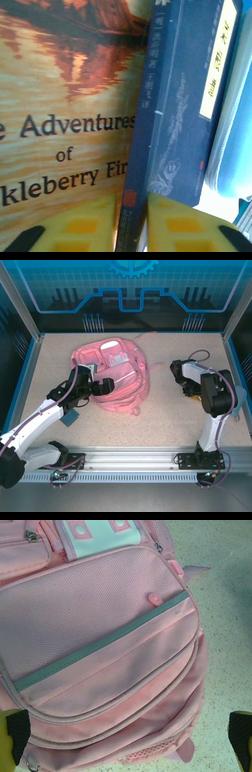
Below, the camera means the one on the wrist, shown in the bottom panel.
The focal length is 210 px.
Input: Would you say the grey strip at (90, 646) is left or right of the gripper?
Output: left
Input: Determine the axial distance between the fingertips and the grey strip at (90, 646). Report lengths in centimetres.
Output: 11.1
